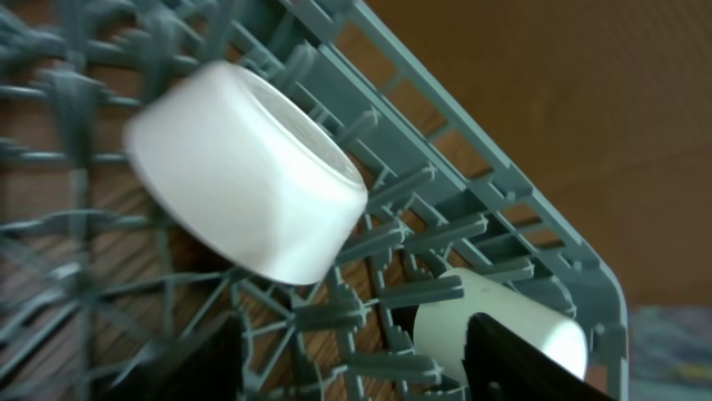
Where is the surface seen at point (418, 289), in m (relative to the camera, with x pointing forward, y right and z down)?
(0.241, 0.044, 0.060)

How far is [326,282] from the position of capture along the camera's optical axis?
265mm

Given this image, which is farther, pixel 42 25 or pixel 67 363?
pixel 42 25

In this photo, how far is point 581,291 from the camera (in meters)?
0.305

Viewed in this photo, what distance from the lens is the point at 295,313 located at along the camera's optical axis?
0.238 metres

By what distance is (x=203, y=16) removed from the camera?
254 mm

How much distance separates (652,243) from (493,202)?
0.869 feet

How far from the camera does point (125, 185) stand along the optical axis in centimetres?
21.1

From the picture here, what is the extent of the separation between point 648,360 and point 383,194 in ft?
1.757

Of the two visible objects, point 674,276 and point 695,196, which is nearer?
point 695,196

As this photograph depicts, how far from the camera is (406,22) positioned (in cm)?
40.6

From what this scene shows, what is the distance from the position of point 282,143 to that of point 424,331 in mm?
162

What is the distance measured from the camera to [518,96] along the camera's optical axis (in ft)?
1.281

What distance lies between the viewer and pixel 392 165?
0.302m

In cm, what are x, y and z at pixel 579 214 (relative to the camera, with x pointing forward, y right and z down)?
(43.8, 27.6, 1.9)

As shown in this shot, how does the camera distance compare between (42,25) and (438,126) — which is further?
(438,126)

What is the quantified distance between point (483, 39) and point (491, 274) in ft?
0.810
